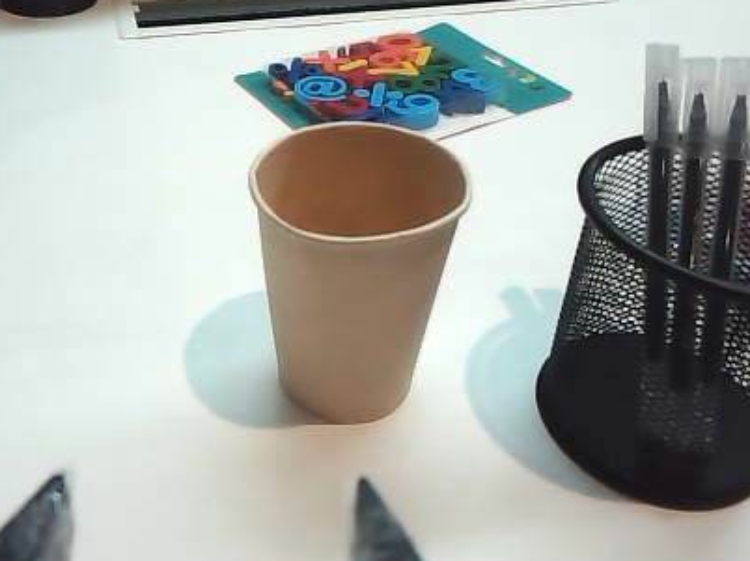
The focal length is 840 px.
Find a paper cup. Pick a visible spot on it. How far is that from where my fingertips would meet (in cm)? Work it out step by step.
Where the fingertips would meet: pixel (209, 511), depth ≈ 9.5 cm
Paper cup: pixel (361, 202), depth ≈ 32.7 cm
Ahead = object depth − fingertip depth = 32.7 − 9.5 = 23.2 cm
Right of the fingertips ≈ 3.6 cm
Down from the fingertips ≈ -2.6 cm
Straight-line distance = √(ahead² + right² + down²) = √(23.2² + 3.6² + (-2.6)²) = 23.6 cm
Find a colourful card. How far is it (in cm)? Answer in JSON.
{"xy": [431, 81], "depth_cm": 52.8}
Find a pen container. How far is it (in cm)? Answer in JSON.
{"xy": [668, 392], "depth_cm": 26.9}
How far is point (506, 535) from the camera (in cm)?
27.7
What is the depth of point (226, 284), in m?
0.380
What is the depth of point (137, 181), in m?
0.448
